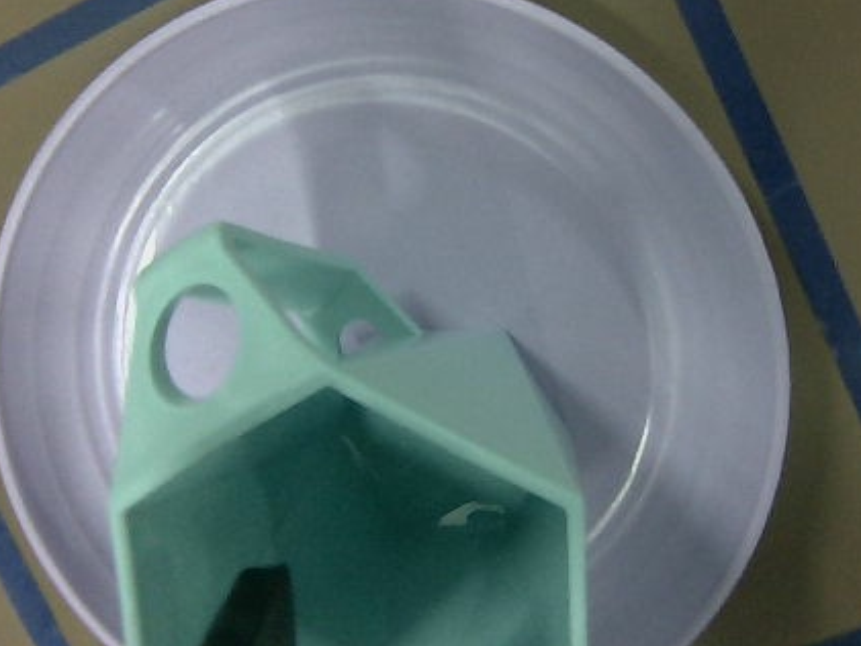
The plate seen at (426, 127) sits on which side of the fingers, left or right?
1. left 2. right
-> 1.
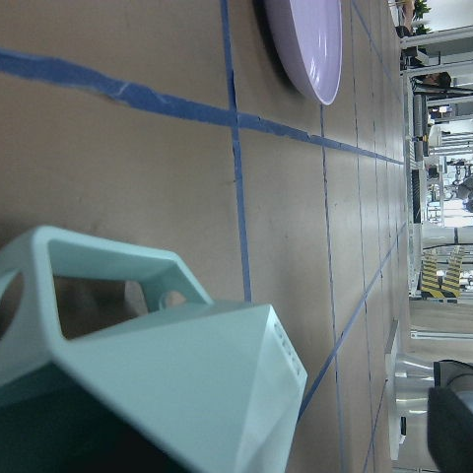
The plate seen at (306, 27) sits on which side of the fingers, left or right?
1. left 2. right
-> 2.
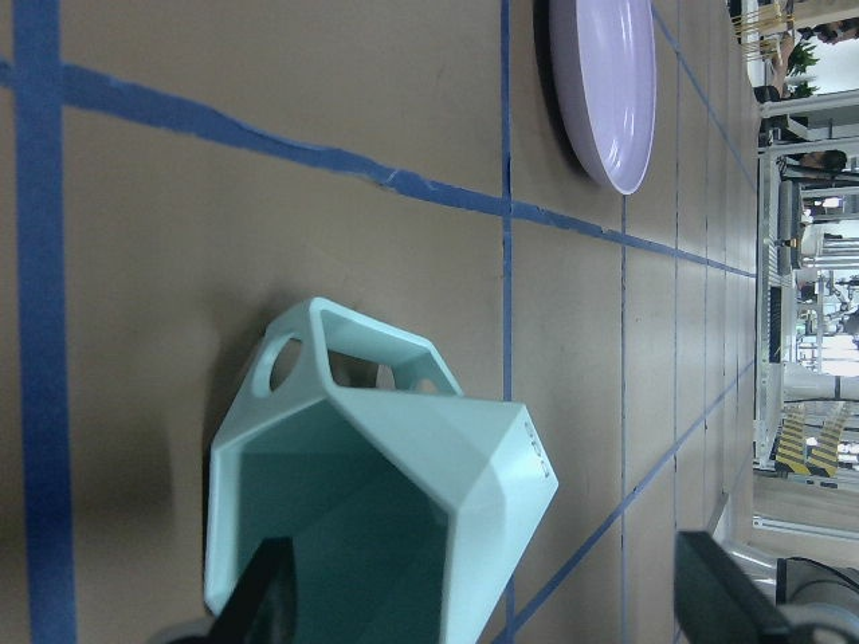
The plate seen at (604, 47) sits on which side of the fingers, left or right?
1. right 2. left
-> 1.
